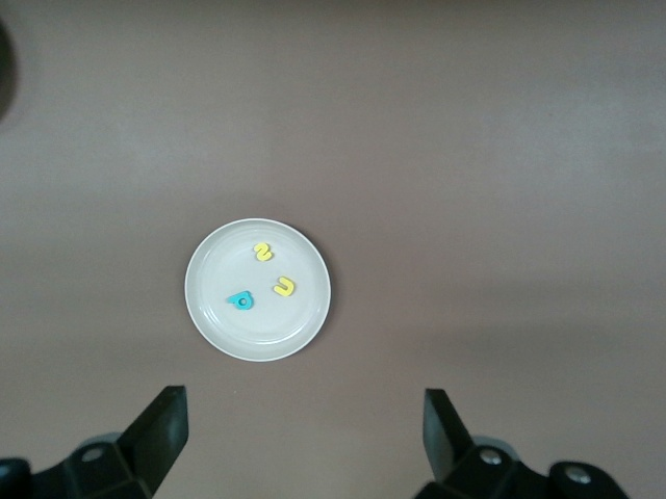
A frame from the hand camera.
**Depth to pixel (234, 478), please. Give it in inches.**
I'd estimate 24 inches.

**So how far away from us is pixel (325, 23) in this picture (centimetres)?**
I'd estimate 52 centimetres.

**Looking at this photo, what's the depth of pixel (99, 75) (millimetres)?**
Around 539 millimetres.

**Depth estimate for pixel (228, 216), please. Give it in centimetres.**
It's 56 centimetres away.

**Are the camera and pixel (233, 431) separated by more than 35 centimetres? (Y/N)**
Y

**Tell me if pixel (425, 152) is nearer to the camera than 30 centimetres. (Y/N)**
N

